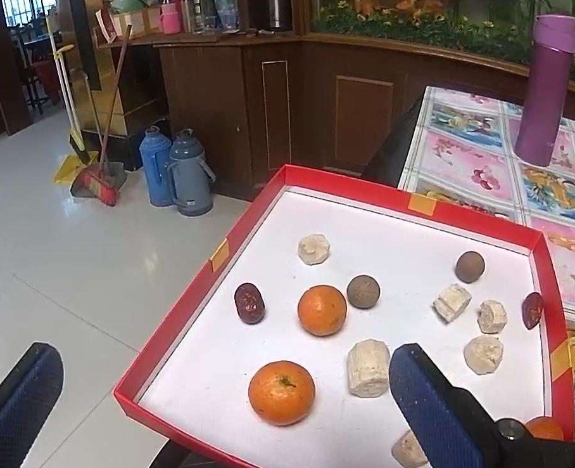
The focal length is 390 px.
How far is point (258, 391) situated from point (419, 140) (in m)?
0.42

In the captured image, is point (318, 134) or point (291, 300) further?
point (318, 134)

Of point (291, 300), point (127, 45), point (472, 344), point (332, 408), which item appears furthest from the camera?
point (127, 45)

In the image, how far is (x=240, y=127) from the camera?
1.55 metres

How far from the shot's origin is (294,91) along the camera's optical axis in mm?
1501

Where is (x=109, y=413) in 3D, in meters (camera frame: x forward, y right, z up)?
(0.952, -0.494, -0.520)

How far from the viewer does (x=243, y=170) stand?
1.68 m

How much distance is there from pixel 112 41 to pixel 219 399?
6.138 ft

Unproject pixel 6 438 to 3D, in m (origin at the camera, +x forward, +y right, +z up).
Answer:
(0.060, -0.060, -0.046)

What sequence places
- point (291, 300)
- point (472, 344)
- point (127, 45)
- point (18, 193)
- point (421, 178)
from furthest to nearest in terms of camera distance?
1. point (18, 193)
2. point (127, 45)
3. point (421, 178)
4. point (291, 300)
5. point (472, 344)

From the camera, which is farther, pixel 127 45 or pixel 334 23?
pixel 127 45

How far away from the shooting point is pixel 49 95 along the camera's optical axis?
315.6 cm

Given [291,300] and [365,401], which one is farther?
[291,300]

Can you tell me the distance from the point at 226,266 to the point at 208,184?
57.20 inches

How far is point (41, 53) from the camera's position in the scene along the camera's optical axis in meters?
3.03

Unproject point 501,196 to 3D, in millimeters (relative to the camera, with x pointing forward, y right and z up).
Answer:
(417, 259, 44)

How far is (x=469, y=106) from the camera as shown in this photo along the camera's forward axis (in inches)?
24.74

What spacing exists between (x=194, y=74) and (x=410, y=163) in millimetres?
1294

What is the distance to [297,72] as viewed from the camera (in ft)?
4.79

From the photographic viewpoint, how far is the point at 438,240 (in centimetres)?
33.0

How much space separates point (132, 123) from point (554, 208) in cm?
199.6

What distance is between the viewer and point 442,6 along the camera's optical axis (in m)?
1.15

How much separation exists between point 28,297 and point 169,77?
109.9cm
